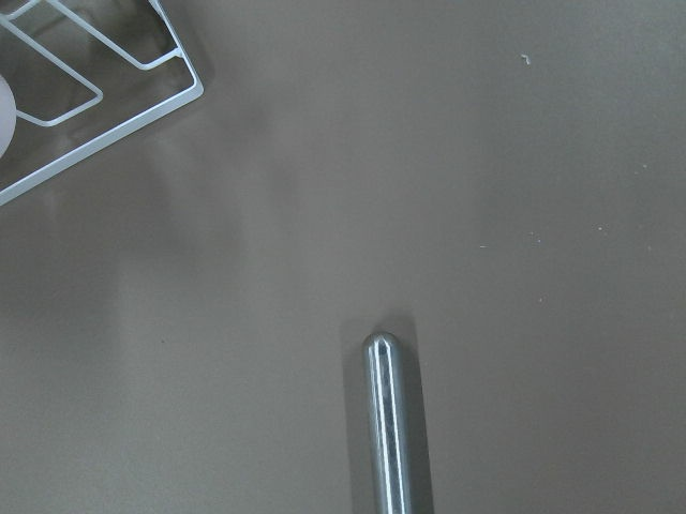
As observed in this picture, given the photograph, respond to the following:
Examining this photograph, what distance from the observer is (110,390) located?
0.32 m

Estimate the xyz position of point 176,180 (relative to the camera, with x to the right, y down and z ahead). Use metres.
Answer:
(-0.109, -0.052, 0.324)

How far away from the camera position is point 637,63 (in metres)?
0.32

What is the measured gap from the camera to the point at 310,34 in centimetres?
32.5

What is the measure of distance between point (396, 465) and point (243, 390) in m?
0.10

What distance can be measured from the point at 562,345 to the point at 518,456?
0.245ft

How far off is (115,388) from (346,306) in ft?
0.52

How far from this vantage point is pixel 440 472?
12.26 inches

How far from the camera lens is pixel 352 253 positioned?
0.32 m

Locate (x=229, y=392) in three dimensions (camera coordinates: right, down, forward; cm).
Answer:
(-7.2, 8.4, 31.7)

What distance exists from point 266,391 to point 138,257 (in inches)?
4.70

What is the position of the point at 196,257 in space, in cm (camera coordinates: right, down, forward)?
(-9.5, -0.2, 32.2)

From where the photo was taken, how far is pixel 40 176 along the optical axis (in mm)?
322

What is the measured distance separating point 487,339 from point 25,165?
0.32m

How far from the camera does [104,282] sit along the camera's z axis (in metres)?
0.32

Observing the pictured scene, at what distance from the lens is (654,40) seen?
318 mm

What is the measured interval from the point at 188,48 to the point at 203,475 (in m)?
0.28

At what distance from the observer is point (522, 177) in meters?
0.32
